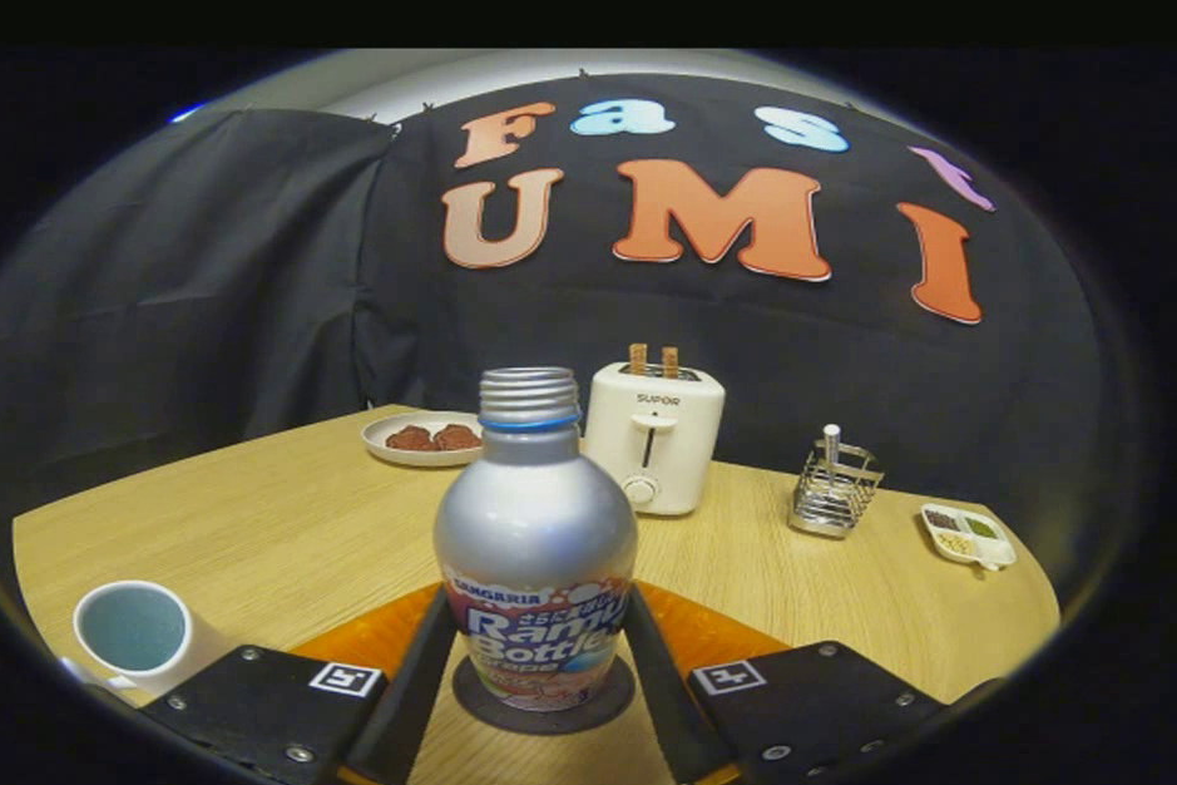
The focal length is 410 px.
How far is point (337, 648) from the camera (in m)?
0.09
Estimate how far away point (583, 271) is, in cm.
68.0
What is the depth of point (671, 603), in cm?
12.6
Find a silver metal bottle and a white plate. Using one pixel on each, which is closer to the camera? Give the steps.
Silver metal bottle: at (537, 537), depth ~ 10.3 cm
White plate: at (431, 418), depth ~ 67.4 cm
Compare the depths: 10.3 < 67.4
Answer: silver metal bottle
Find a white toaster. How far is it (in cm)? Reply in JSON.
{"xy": [653, 415], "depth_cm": 37.5}
